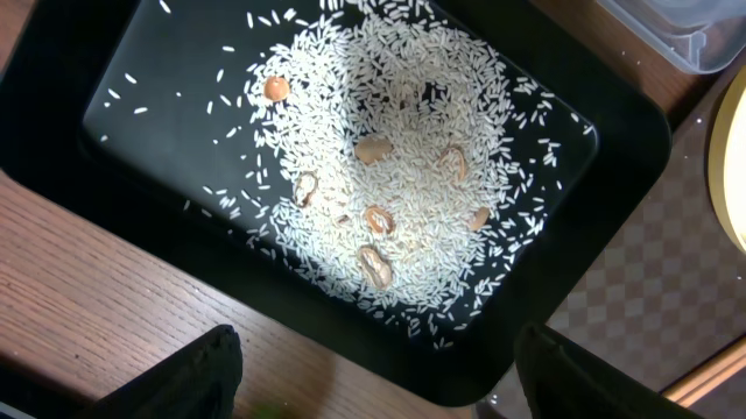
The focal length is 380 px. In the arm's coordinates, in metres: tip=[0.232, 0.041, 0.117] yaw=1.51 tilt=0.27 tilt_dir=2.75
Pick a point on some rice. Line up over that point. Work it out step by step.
Rice: at (385, 175)
Going straight down, the gripper lands at: (355, 226)
Error right in the picture ≈ 0.016 m
Error up in the picture ≈ 0.029 m
Picture right, in the arm's axes = (cos(yaw), sin(yaw)) = (cos(1.51), sin(1.51)) = (0.061, 0.998)
Picture up, in the arm's axes = (-sin(yaw), cos(yaw)) = (-0.998, 0.061)
Move = error right * picture right + error up * picture up = 0.016 * (0.061, 0.998) + 0.029 * (-0.998, 0.061) = (-0.028, 0.018) m
Goal = tip + move = (0.232, 0.041) + (-0.028, 0.018) = (0.204, 0.059) m
Distance to move = sqrt((-0.028)^2 + 0.018^2) = 0.033 m
Lined up to begin with (within 0.02 m)? 0.033 >= 0.02, so no
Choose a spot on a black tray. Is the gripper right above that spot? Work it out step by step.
Black tray: at (606, 233)
Going straight down, the gripper lands at: (355, 226)
Error right in the picture ≈ 0.129 m
Error up in the picture ≈ 0.002 m
Picture right, in the arm's axes = (cos(yaw), sin(yaw)) = (cos(1.51), sin(1.51)) = (0.061, 0.998)
Picture up, in the arm's axes = (-sin(yaw), cos(yaw)) = (-0.998, 0.061)
Move = error right * picture right + error up * picture up = 0.129 * (0.061, 0.998) + 0.002 * (-0.998, 0.061) = (0.006, 0.129) m
Goal = tip + move = (0.232, 0.041) + (0.006, 0.129) = (0.238, 0.170) m
Distance to move = sqrt(0.006^2 + 0.129^2) = 0.129 m
Lined up (within 0.02 m)? 0.129 >= 0.02, so no
